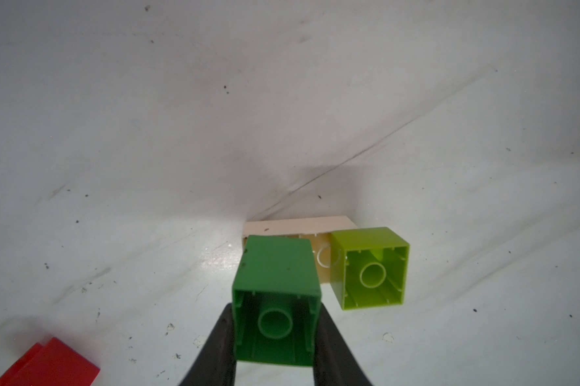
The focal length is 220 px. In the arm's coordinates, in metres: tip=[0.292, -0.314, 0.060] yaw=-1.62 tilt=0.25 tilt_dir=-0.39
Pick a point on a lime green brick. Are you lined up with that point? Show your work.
Lime green brick: at (369, 252)
Spot straight below the gripper: (275, 315)
Gap right in the image ≈ 0.047 m
Gap up in the image ≈ 0.019 m
Image right, in the arm's axes = (cos(yaw), sin(yaw)) = (cos(-1.62), sin(-1.62)) = (-0.049, -0.999)
Image up, in the arm's axes = (-sin(yaw), cos(yaw)) = (0.999, -0.049)
Move = gap right * image right + gap up * image up = 0.047 * (-0.049, -0.999) + 0.019 * (0.999, -0.049) = (0.017, -0.048) m
New position = tip + move = (0.292, -0.314) + (0.017, -0.048) = (0.309, -0.362) m
Length of the move = sqrt(0.017^2 + (-0.048)^2) = 0.051 m
Lined up (within 0.02 m)? 0.051 >= 0.02, so no
